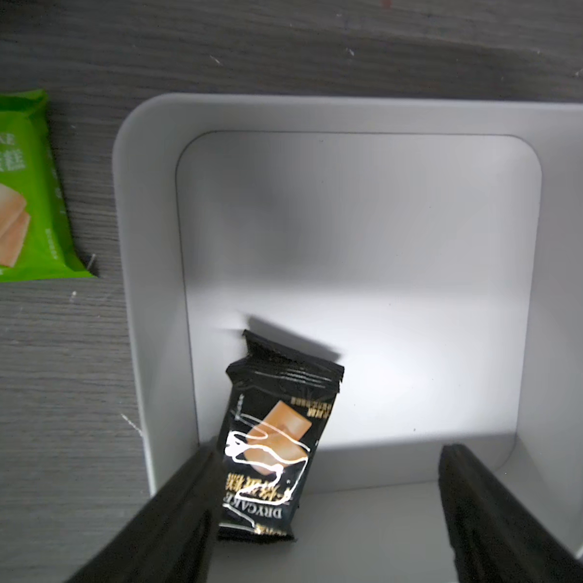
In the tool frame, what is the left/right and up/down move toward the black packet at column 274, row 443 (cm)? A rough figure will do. 2 centimeters left and 4 centimeters down
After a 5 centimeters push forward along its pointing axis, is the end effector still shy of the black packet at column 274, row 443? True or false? False
